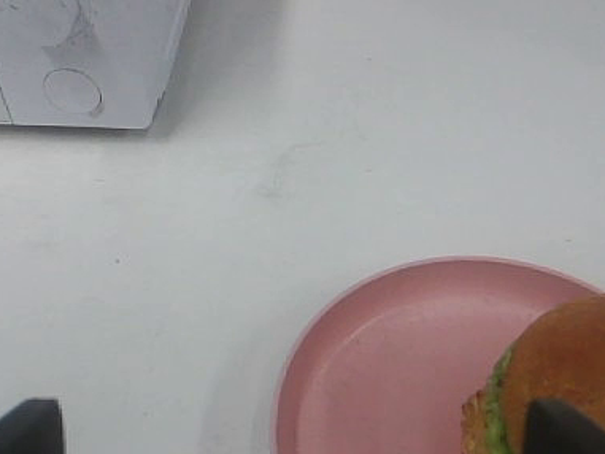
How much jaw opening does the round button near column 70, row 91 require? 35 mm
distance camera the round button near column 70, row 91 504 mm
